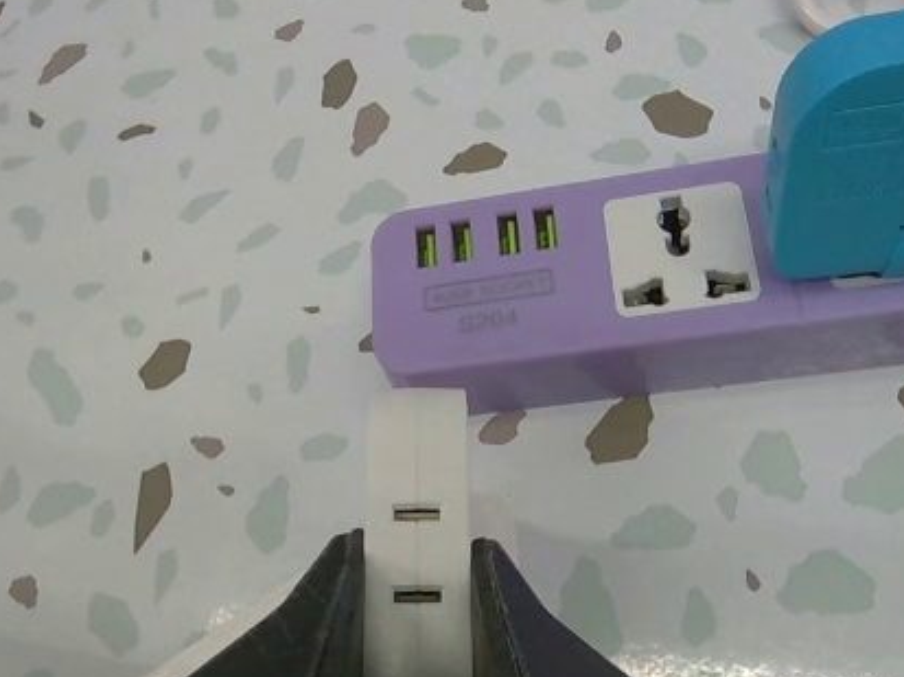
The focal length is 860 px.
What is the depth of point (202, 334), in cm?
26.8
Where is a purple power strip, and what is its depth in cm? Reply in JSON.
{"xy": [524, 329], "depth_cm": 21.1}
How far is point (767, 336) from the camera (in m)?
0.20
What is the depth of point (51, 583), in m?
0.25
